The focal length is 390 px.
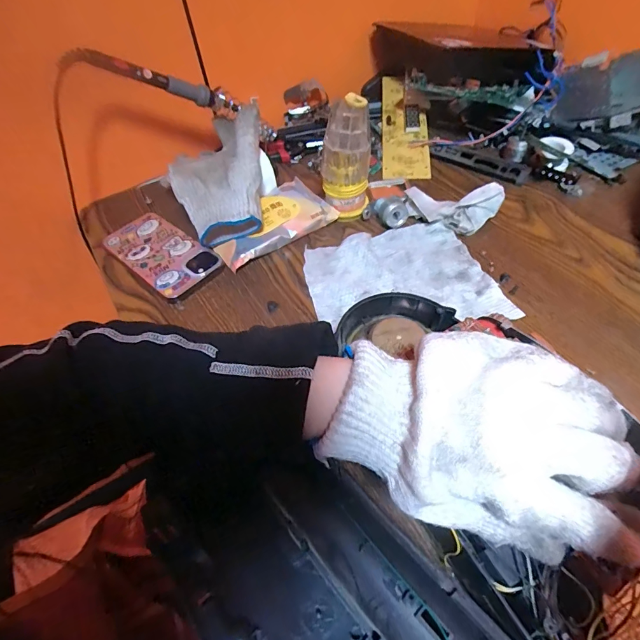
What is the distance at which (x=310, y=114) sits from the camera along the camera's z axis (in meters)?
0.56

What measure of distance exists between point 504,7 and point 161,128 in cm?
59.1

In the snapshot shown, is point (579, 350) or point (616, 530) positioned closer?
point (616, 530)

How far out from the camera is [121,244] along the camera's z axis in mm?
447

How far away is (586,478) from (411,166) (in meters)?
0.41

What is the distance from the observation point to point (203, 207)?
398mm

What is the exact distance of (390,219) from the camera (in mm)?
419

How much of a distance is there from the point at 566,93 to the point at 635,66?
85 mm

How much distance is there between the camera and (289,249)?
43.6 centimetres

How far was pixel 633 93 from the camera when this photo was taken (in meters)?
0.48

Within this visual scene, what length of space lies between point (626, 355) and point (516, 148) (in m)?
0.28

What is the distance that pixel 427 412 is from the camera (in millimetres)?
183

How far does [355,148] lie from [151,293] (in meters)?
0.26

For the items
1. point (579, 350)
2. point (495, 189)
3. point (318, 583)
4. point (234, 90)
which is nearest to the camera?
point (318, 583)

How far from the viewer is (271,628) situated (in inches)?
8.80

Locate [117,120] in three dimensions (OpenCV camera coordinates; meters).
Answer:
(-0.245, -0.241, 0.475)

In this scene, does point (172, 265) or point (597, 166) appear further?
point (597, 166)

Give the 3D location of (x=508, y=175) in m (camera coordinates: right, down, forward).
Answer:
(0.224, -0.171, 0.467)

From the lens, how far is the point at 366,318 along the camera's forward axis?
1.036 feet

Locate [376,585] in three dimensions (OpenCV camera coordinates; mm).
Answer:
(29, 136, 202)

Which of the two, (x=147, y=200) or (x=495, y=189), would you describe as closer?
(x=495, y=189)

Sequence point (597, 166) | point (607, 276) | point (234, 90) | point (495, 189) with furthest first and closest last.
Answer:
point (234, 90) > point (597, 166) > point (495, 189) > point (607, 276)

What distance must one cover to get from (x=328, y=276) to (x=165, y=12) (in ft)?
0.81
